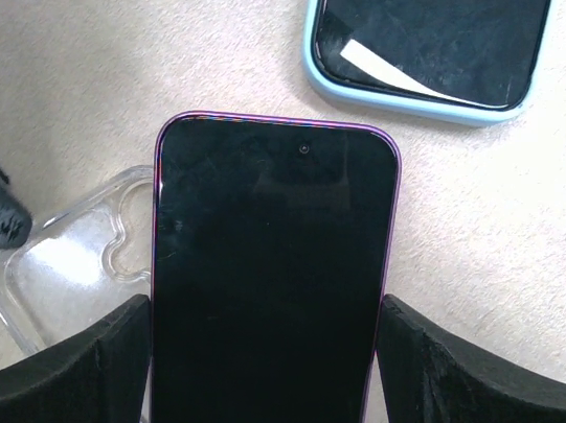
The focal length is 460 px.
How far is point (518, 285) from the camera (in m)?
0.163
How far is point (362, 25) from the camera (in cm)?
13.7
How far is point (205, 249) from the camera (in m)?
0.135
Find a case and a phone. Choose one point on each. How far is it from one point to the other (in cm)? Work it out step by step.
Case: pixel (456, 114), depth ≈ 14.2 cm
Phone: pixel (275, 187), depth ≈ 13.1 cm
Difference in the image plane ≈ 6.2 cm
Depth difference = 14.2 - 13.1 = 1.1 cm
Total distance = √(difference in the image plane² + depth difference²) = √(6.2² + 1.1²) = 6.3 cm
